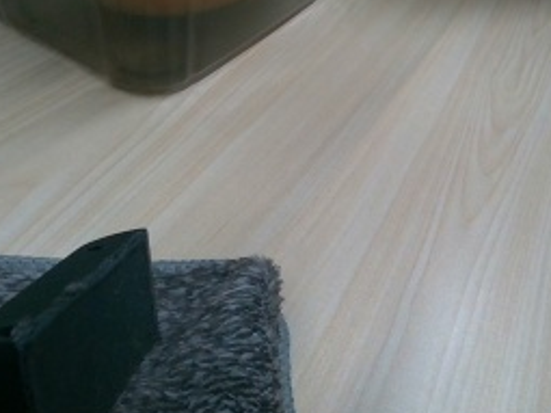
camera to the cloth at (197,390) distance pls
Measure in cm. 12.9 centimeters
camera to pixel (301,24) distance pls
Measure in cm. 31.3 centimeters
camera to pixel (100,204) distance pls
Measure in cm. 20.0 centimeters
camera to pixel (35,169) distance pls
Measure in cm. 20.8 centimeters
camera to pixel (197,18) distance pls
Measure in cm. 23.4 centimeters
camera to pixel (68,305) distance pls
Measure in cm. 6.8 centimeters
